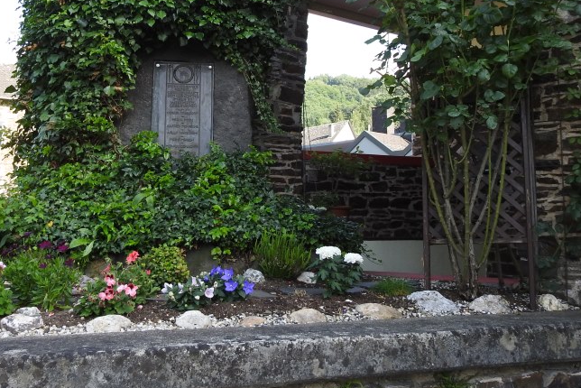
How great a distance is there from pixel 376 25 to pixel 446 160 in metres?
5.05

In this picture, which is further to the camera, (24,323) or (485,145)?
(485,145)

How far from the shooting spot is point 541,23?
3.57 metres

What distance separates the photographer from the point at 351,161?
7506mm

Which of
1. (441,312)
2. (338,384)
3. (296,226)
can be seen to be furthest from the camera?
(296,226)

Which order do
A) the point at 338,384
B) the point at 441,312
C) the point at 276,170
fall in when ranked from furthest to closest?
the point at 276,170
the point at 441,312
the point at 338,384

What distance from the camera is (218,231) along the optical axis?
4.32 meters

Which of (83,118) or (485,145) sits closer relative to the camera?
(485,145)

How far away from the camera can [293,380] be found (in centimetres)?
246

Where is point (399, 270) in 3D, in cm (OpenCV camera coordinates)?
(131, 92, 721)

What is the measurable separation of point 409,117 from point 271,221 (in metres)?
1.40

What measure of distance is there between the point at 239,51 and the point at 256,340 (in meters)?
3.89

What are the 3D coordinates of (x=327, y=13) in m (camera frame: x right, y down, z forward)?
(0.52, -2.55, 8.06)

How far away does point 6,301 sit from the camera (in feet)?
9.71

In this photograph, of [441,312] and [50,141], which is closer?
[441,312]

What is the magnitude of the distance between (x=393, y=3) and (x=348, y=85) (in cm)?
4533

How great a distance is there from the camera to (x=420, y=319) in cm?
306

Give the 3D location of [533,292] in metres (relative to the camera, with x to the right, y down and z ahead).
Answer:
(1.45, 0.58, 3.60)

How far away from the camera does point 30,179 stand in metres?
4.80

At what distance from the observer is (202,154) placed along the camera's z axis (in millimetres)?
5536

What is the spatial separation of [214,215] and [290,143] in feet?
8.31

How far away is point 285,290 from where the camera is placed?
3.83 meters

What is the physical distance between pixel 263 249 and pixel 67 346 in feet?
6.73
